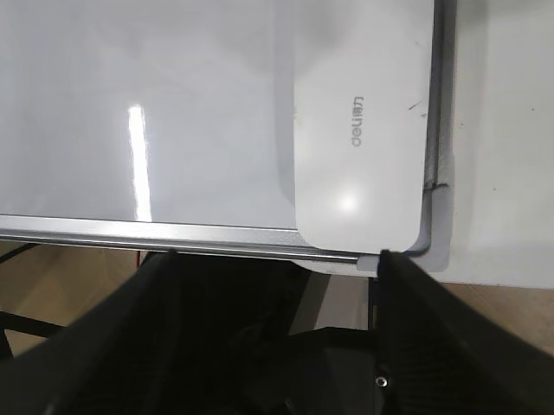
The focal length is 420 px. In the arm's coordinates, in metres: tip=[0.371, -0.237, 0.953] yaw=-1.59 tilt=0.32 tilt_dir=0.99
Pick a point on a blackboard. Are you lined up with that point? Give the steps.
Blackboard: at (173, 112)
Where the gripper would land: (322, 196)
Offset right in the picture ~ -0.095 m
Offset up in the picture ~ 0.036 m
Picture right, in the arm's axes = (cos(yaw), sin(yaw)) = (cos(-1.59), sin(-1.59)) = (-0.019, -1.000)
Picture up, in the arm's axes = (-sin(yaw), cos(yaw)) = (1.000, -0.019)
Move = offset right * picture right + offset up * picture up = -0.095 * (-0.019, -1.000) + 0.036 * (1.000, -0.019) = (0.038, 0.094) m
New position = tip + move = (0.371, -0.237) + (0.038, 0.094) = (0.409, -0.143) m
Distance to move = sqrt(0.038**2 + 0.094**2) = 0.101 m
Lined up (within 0.02 m)? 0.101 >= 0.02, so no
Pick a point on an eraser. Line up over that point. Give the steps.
Eraser: at (363, 156)
Where the gripper would land: (322, 196)
Offset right in the picture ~ 0.020 m
Offset up in the picture ~ 0.021 m
Picture right, in the arm's axes = (cos(yaw), sin(yaw)) = (cos(-1.59), sin(-1.59)) = (-0.019, -1.000)
Picture up, in the arm's axes = (-sin(yaw), cos(yaw)) = (1.000, -0.019)
Move = offset right * picture right + offset up * picture up = 0.020 * (-0.019, -1.000) + 0.021 * (1.000, -0.019) = (0.021, -0.020) m
New position = tip + move = (0.371, -0.237) + (0.021, -0.020) = (0.392, -0.257) m
Distance to move = sqrt(0.021**2 + (-0.020)**2) = 0.029 m
Already lined up (within 0.02 m)? 0.029 >= 0.02, so no
